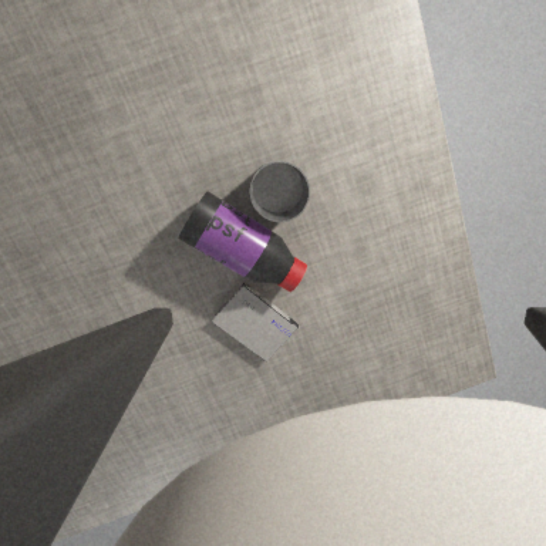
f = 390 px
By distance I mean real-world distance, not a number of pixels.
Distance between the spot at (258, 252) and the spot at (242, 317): 8.4 cm
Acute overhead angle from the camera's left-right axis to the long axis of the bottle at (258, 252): 32°
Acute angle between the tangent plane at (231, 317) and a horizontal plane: 0°
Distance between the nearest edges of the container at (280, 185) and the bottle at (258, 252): 1.0 cm
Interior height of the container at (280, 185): 4.4 cm
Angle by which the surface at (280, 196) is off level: 0°
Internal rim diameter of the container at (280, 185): 4.5 cm
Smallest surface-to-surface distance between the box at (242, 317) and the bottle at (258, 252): 1.4 cm
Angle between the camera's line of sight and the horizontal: 73°
